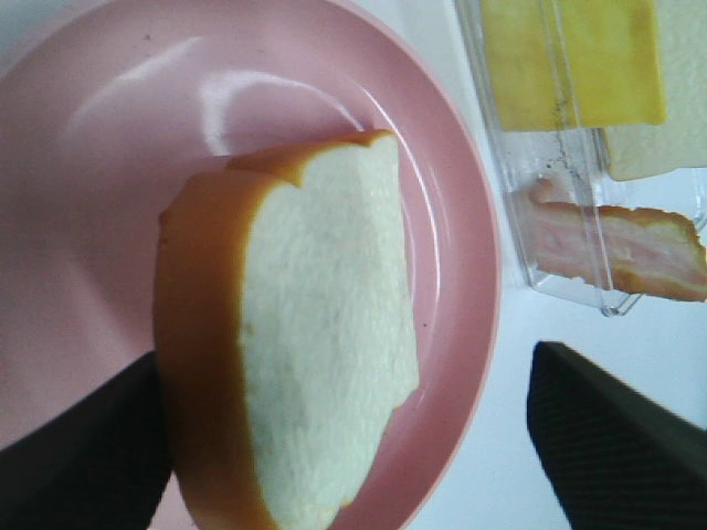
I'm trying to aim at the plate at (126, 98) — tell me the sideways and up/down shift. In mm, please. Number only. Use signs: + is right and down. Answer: -67, -54
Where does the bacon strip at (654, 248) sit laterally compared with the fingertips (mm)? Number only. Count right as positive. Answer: 132
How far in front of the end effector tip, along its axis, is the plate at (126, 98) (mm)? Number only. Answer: 69
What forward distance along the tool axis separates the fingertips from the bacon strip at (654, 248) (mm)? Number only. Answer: 117
